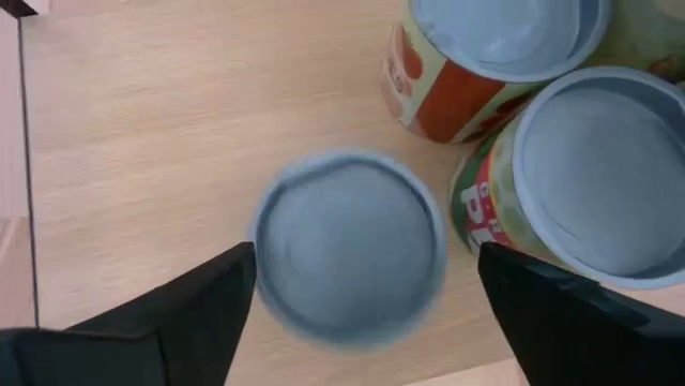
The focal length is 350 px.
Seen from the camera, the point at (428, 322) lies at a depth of 146 mm.
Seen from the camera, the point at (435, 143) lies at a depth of 161 mm.
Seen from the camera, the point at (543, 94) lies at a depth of 102 mm.
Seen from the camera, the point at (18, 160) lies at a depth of 148 mm.
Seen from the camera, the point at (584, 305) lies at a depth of 67 mm.
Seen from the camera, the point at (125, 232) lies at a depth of 146 mm.
